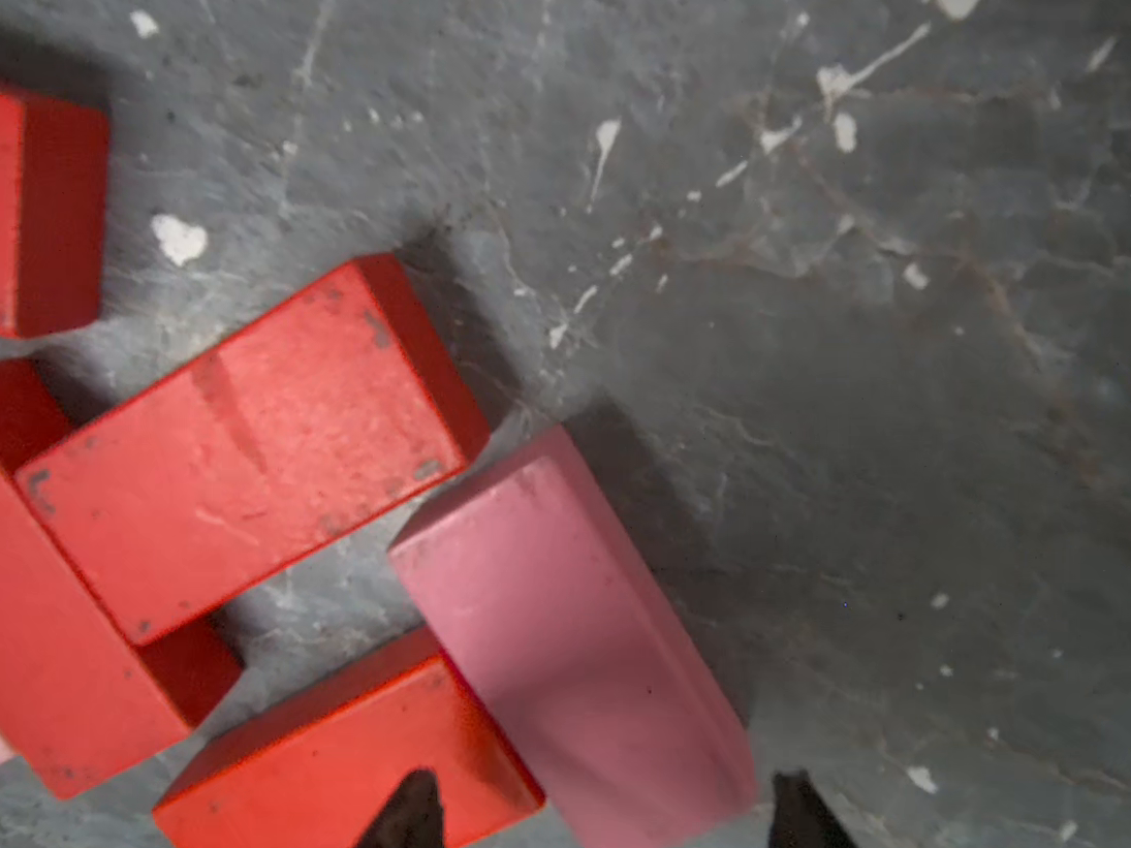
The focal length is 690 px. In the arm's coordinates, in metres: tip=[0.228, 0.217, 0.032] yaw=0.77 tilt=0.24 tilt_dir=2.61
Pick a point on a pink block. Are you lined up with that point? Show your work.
Pink block: at (570, 636)
Where the gripper would land: (622, 763)
Gap right in the picture ≈ -0.007 m
Gap up in the picture ≈ 0.020 m
Picture right, in the arm's axes = (cos(yaw), sin(yaw)) = (cos(0.77), sin(0.77)) = (0.718, 0.696)
Picture up, in the arm's axes = (-sin(yaw), cos(yaw)) = (-0.696, 0.718)
Move = gap right * picture right + gap up * picture up = -0.007 * (0.718, 0.696) + 0.020 * (-0.696, 0.718) = (-0.019, 0.009) m
Goal = tip + move = (0.228, 0.217) + (-0.019, 0.009) = (0.209, 0.226) m
Length of the move = sqrt((-0.019)^2 + 0.009^2) = 0.021 m
Lined up (within 0.02 m)? 0.021 >= 0.02, so no
